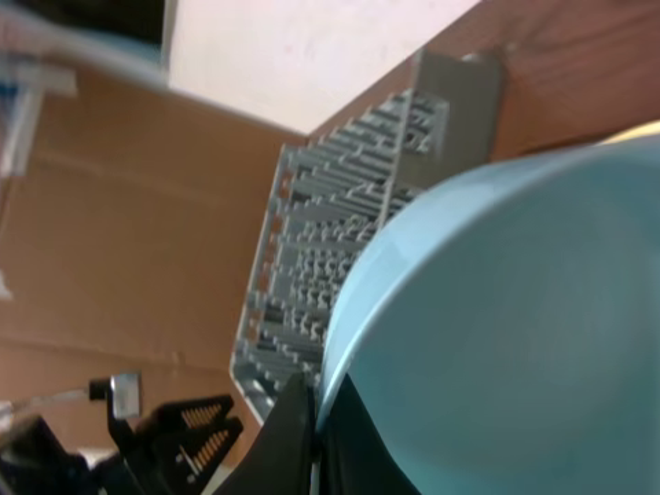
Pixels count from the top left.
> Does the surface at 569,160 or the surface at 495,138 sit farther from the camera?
surface at 495,138
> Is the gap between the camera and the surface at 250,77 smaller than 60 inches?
Yes
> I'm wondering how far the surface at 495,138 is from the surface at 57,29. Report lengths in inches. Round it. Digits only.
37
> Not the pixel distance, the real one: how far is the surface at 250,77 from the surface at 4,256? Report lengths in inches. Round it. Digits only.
24
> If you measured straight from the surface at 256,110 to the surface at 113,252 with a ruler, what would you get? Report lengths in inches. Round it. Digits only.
17
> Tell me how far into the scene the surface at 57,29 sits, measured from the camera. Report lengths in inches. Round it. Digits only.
36
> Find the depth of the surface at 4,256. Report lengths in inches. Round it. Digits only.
34
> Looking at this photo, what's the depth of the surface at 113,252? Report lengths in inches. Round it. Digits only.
37
